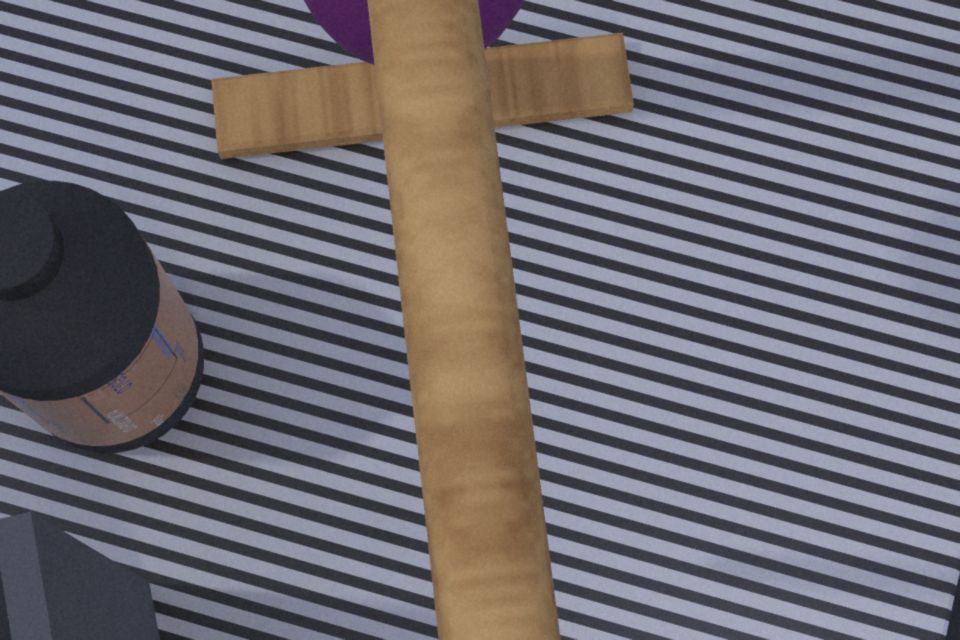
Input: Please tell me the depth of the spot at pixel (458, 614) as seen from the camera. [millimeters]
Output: 304 mm
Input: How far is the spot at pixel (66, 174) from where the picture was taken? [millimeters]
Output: 678 mm
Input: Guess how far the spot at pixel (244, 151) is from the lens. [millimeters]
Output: 672 mm
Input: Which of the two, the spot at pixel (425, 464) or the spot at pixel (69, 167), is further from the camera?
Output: The spot at pixel (69, 167)
